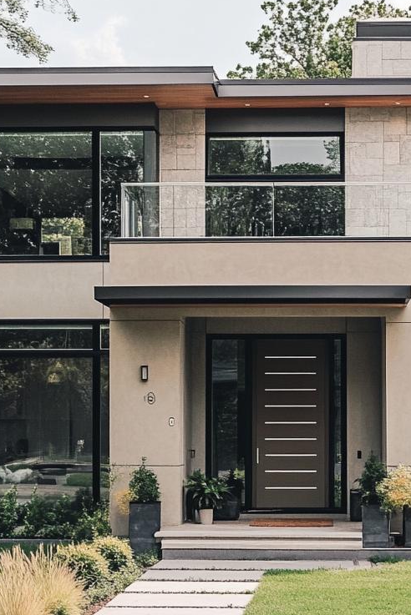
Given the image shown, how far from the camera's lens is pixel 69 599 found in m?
9.98

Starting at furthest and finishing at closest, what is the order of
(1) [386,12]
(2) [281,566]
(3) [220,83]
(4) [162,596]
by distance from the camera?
(1) [386,12], (3) [220,83], (2) [281,566], (4) [162,596]

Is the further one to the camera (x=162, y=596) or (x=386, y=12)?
(x=386, y=12)

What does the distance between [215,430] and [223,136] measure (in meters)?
4.44

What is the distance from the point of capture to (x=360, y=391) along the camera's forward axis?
16667 mm

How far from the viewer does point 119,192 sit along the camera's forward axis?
56.1 ft

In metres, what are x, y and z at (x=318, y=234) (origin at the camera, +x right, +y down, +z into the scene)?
(1.53, -1.00, 15.61)

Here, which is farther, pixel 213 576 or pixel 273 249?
pixel 273 249

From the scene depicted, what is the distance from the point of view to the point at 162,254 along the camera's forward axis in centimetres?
1509

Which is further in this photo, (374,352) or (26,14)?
(26,14)

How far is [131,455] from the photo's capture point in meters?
15.1

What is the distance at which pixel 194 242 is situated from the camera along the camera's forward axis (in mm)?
15078

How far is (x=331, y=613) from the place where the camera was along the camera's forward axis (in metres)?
9.97

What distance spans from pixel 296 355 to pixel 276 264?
7.81ft

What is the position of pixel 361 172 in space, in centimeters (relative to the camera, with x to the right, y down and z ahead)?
(233, -203, 1726)

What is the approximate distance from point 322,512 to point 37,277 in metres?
5.40

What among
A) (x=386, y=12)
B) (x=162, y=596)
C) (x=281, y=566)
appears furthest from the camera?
(x=386, y=12)

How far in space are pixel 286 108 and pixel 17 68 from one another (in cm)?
406

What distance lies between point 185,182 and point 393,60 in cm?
426

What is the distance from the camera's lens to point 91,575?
11.7 m

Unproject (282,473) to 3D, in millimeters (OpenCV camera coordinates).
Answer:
(1124, 2421, 16826)

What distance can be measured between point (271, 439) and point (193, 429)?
1.15 metres

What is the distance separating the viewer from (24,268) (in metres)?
17.0
